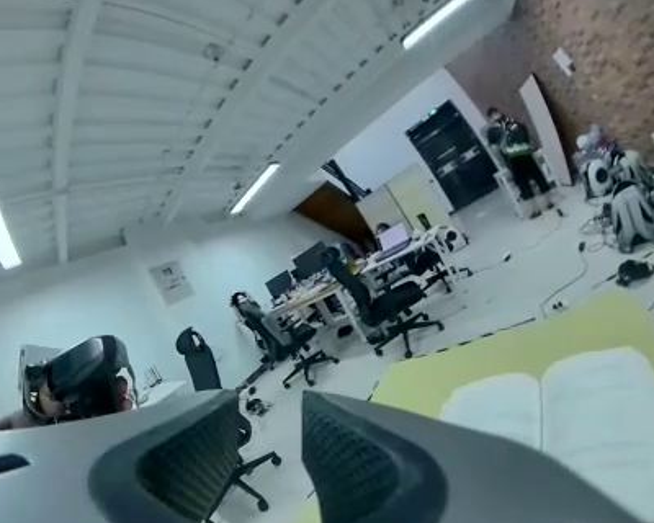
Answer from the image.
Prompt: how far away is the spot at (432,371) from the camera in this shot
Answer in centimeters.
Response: I'd estimate 54.7 cm.

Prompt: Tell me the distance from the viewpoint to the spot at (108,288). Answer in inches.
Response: Roughly 89.3 in.

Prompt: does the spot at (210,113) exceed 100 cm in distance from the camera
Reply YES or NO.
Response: YES.

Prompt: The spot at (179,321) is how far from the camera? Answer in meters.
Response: It's roughly 2.785 m from the lens.

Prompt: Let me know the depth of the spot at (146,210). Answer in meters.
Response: It's 2.738 m away.

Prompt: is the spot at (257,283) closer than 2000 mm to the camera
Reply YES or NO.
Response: NO.

